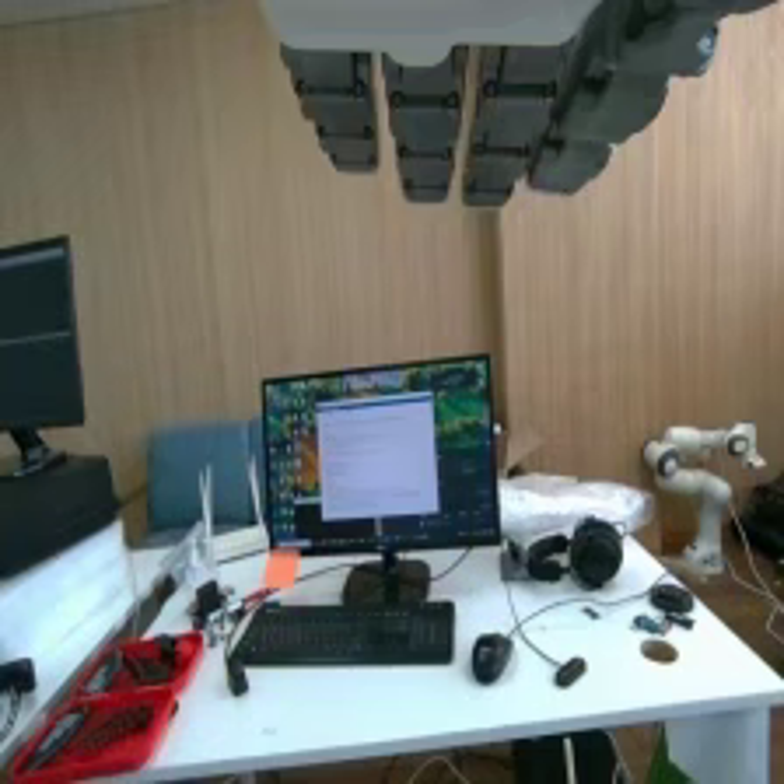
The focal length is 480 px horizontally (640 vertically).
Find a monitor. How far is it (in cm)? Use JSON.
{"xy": [379, 460], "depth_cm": 110.1}
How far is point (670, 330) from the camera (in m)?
2.652
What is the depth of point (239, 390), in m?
2.779
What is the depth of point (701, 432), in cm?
250.9
